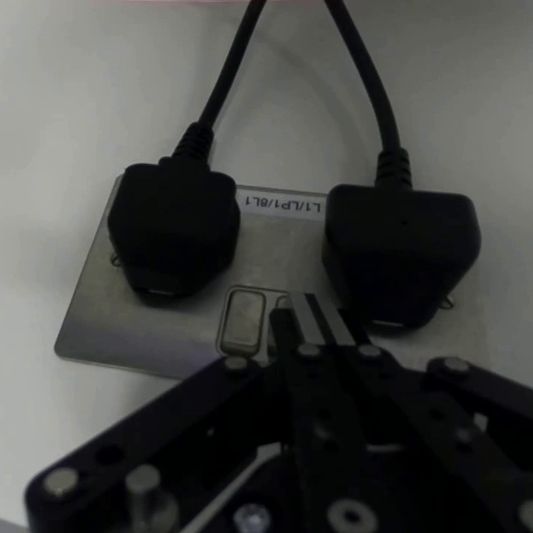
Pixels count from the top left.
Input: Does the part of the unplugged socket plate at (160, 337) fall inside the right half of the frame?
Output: no
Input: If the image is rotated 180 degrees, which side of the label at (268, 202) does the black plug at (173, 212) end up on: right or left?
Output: right
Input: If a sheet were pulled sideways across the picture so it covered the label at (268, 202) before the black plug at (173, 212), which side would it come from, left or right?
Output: right
